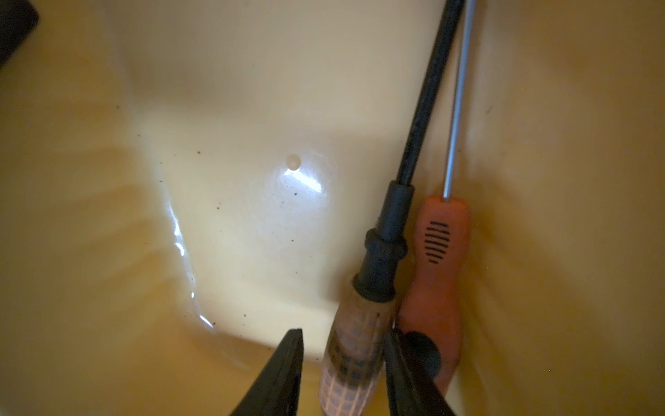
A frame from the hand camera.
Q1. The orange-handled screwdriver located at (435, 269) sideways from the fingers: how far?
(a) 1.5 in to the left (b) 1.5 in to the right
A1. b

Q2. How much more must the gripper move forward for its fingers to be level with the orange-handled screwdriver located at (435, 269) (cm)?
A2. 0.7 cm.

